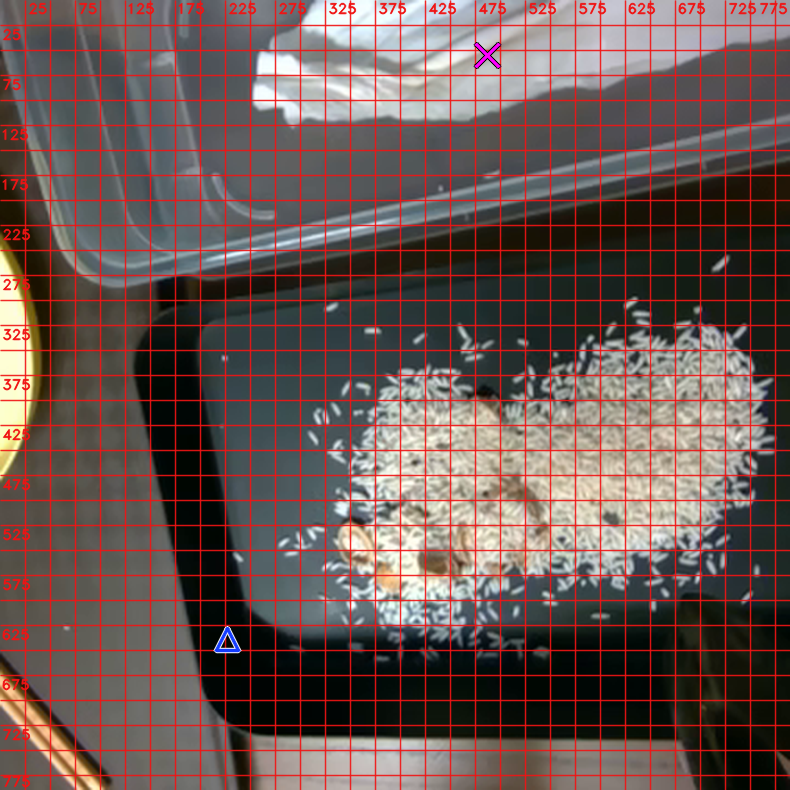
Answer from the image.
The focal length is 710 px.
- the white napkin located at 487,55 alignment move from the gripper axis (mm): 62 right; 75 up
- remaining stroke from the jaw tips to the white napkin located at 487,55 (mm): 199
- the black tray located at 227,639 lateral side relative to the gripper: left
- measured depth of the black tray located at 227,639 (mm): 328
